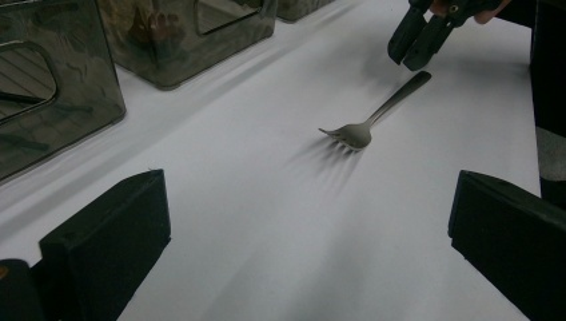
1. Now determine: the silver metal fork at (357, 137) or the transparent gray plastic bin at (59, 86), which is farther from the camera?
the silver metal fork
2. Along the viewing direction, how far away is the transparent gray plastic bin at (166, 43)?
7.6 inches
